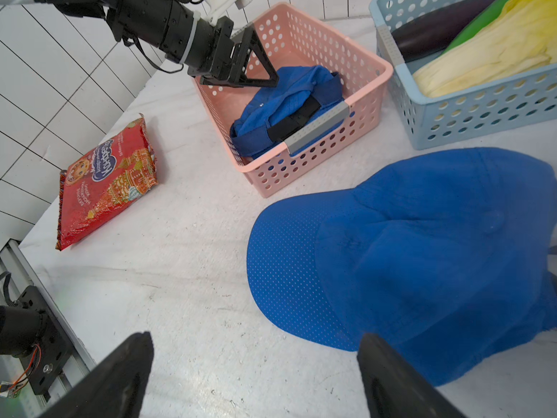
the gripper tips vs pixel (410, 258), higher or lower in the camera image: lower
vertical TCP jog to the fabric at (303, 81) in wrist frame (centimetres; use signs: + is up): 8.5
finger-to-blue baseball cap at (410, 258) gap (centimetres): 14.1
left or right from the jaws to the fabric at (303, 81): right
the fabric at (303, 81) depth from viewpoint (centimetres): 34.9
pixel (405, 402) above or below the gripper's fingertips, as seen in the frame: below
